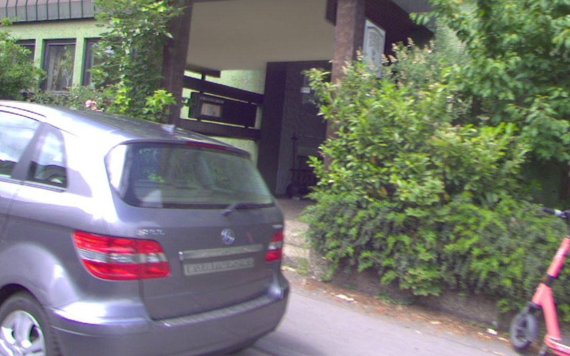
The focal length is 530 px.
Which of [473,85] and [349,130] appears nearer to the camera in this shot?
[473,85]

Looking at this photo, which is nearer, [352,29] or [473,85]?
[473,85]

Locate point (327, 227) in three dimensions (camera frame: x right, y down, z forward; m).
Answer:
(0.48, 0.52, 5.89)

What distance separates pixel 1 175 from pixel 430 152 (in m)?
4.15

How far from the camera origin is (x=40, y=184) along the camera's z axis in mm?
2904

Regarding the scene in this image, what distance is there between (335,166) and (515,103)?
2.09 m

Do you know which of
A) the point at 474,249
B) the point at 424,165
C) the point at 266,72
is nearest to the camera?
the point at 474,249

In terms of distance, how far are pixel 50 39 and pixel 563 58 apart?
1225 centimetres

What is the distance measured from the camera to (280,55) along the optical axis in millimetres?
6816

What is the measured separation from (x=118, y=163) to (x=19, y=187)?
0.66 metres

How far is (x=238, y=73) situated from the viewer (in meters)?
10.2

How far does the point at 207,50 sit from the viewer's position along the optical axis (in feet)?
24.8

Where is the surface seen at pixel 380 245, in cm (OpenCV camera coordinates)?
(100, 67, 547)

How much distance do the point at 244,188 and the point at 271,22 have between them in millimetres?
3872

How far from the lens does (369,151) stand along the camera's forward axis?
5552 mm

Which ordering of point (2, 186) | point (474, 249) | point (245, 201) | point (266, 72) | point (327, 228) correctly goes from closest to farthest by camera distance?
1. point (2, 186)
2. point (245, 201)
3. point (474, 249)
4. point (327, 228)
5. point (266, 72)

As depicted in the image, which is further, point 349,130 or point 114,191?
point 349,130

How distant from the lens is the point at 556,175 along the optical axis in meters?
7.12

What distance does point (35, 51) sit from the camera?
13.9 meters

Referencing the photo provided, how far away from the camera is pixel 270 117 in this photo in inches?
396

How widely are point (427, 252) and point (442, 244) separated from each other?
6.8 inches

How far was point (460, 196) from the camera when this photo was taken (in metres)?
5.45

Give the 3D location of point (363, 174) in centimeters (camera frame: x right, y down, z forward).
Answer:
(85, -4, 568)
